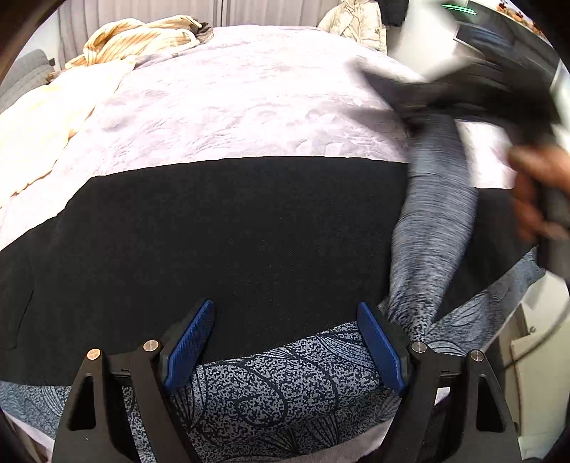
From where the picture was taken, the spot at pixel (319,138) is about 8.8 in away.
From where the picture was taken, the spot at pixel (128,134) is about 8.3 in away.
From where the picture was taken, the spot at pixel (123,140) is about 8.1 in away.
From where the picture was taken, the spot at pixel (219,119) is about 9.0 in away.
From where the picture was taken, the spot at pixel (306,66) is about 14.2 in away.
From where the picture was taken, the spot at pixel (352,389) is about 3.5 in away.
